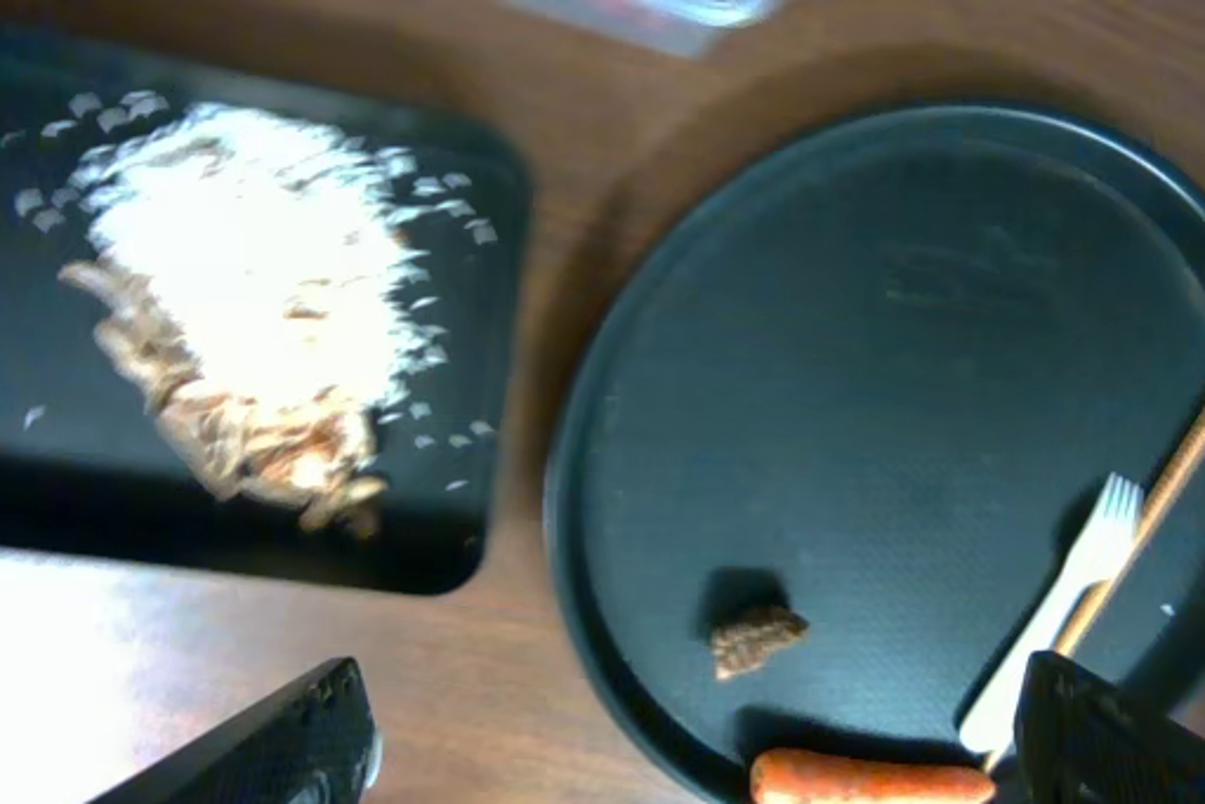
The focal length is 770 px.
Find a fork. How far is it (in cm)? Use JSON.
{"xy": [1100, 555], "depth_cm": 38.8}
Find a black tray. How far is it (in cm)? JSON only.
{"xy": [76, 484], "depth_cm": 31.7}
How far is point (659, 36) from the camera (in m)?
0.313
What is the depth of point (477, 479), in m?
0.341
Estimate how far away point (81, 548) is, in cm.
30.8
